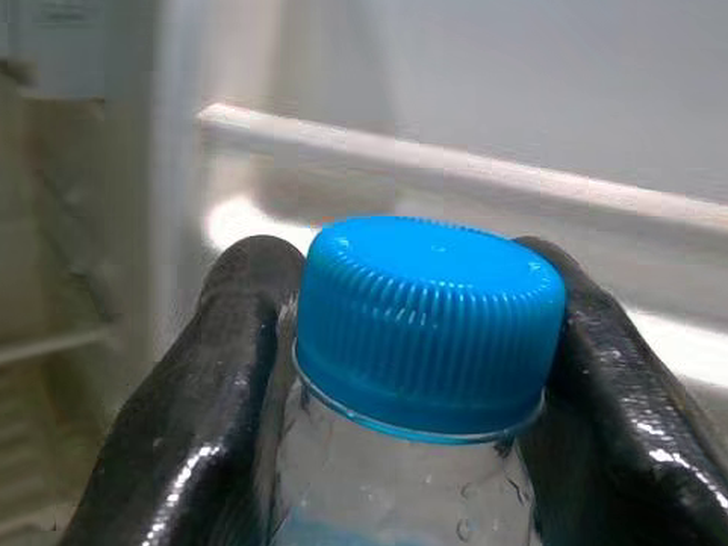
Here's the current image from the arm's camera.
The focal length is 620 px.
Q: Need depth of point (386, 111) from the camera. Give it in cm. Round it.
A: 25
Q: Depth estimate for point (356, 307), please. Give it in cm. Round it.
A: 6
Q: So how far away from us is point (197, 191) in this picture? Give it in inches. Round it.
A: 9
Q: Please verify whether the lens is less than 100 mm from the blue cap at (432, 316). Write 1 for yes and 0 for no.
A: 1
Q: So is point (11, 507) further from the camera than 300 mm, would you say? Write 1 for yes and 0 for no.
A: 1
